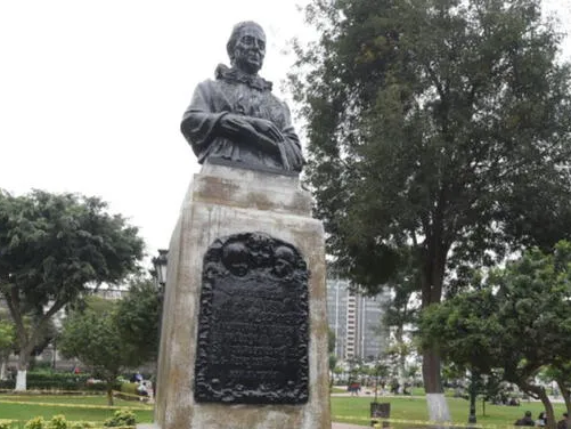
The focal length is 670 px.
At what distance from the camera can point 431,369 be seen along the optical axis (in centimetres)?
1854

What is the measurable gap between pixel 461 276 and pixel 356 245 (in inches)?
157

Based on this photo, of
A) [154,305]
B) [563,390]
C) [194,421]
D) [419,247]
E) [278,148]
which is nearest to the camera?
[194,421]

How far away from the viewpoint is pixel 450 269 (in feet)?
69.7

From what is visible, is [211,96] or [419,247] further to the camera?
[419,247]

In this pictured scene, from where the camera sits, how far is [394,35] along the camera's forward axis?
19.4m

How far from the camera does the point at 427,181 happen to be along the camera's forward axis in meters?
17.2

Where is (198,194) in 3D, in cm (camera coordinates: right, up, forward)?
(-84, 19, 647)

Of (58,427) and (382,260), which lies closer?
(58,427)

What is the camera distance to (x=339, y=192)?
19096mm

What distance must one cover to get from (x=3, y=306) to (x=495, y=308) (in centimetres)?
5352

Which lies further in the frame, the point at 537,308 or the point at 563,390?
the point at 563,390

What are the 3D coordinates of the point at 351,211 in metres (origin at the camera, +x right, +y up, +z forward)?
(1.72, 0.07, 17.53)

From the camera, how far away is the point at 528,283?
45.4 feet

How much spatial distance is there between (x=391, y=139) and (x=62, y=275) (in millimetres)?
21111

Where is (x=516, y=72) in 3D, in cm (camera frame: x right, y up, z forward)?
(607, 373, 1780)

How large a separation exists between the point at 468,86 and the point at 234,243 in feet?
44.9

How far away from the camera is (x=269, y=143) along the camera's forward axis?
6.92 meters

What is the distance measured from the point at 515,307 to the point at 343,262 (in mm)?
7321

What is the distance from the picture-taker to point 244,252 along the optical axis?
6.25 meters

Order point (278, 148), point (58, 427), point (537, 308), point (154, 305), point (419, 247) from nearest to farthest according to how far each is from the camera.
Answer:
point (278, 148) → point (58, 427) → point (537, 308) → point (419, 247) → point (154, 305)

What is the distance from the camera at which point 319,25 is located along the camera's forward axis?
67.7ft

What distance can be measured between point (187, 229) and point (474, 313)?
9799mm
